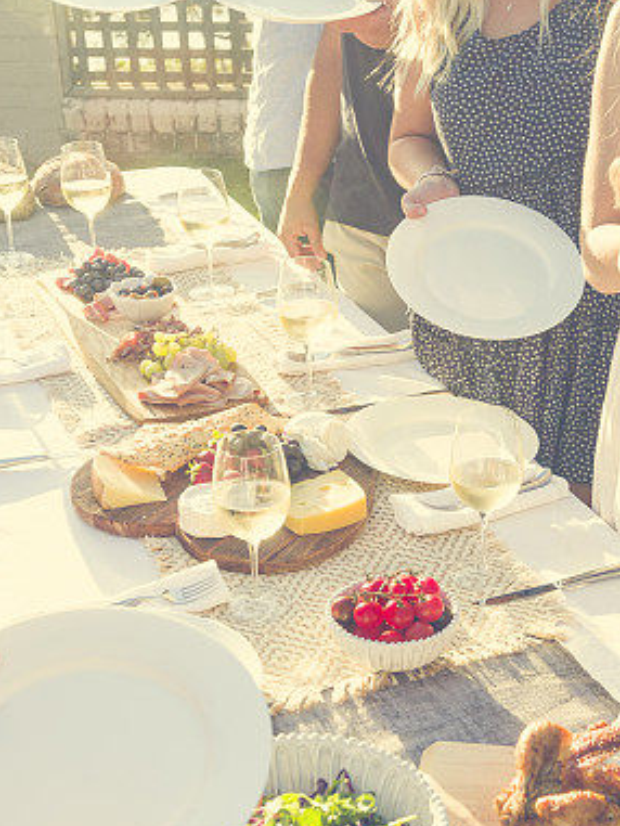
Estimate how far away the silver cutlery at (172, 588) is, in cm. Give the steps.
Edge pixels: (115, 605), (216, 563)
True span ≈ 17.3 cm
Span in pixels = √((216 - 115)² + (605 - 563)²) = 109 px
Focal length ≈ 1280 px
Distance from the camera = focal length · true span / span in pixels = 1280 · 17.3 / 109 = 203.2 cm
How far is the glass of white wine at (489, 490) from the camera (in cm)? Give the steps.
Edge pixels: (493, 420), (480, 603)
True span ≈ 27.8 cm
Span in pixels = √((493 - 480)² + (603 - 420)²) = 183 px
Distance from the camera = focal length · true span / span in pixels = 1280 · 27.8 / 183 = 194.4 cm
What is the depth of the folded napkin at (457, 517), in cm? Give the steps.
Edge pixels: (391, 510), (568, 492)
True span ≈ 31.4 cm
Span in pixels = √((568 - 391)² + (510 - 492)²) = 178 px
Distance from the camera = focal length · true span / span in pixels = 1280 · 31.4 / 178 = 225.8 cm
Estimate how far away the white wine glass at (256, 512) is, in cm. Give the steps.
Edge pixels: (254, 429), (254, 579)
True span ≈ 21.7 cm
Span in pixels = 579 - 429 = 150 px
Distance from the camera = focal length · true span / span in pixels = 1280 · 21.7 / 150 = 185.2 cm
